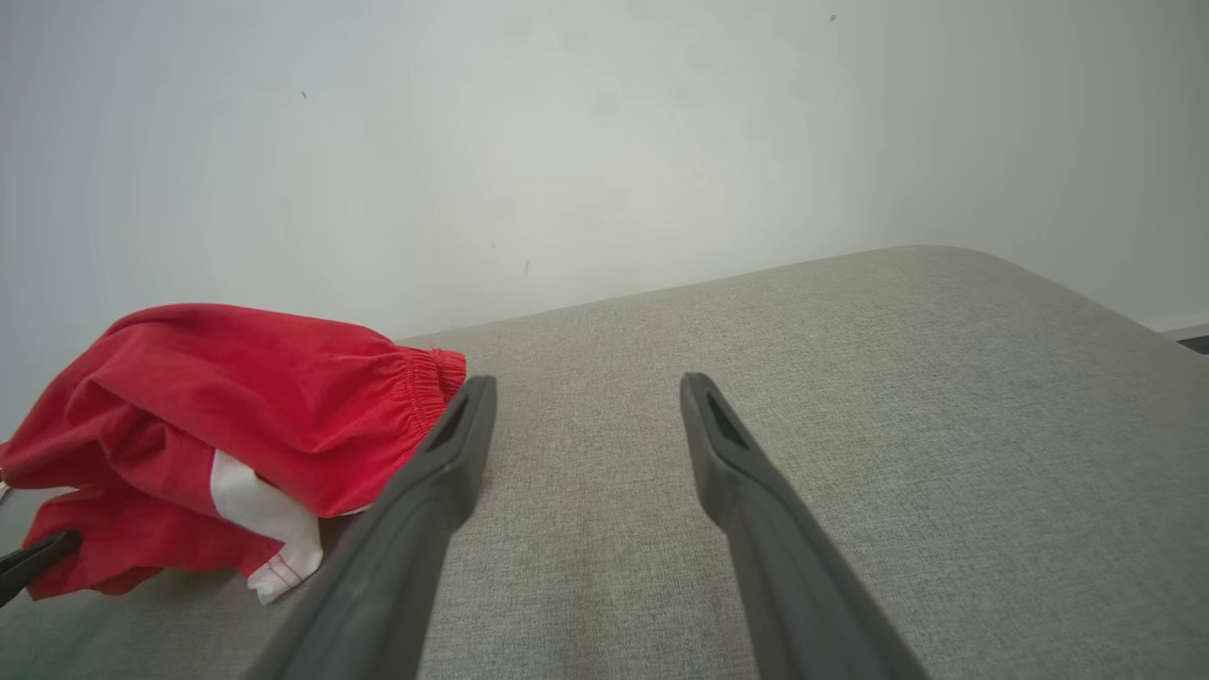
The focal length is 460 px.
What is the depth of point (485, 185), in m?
0.53
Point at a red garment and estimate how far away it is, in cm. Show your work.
Position in the image: (287, 390)
Edge pixels: (230, 566), (234, 307)
Apparent span = sqrt((234 - 230)**2 + (566 - 307)**2) = 259 px
True span ~ 12.0 cm
Depth = focal length * true span / apparent span = 460 * 12.0 / 259 = 21.3 cm
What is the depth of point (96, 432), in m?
0.17
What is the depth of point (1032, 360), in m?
0.25
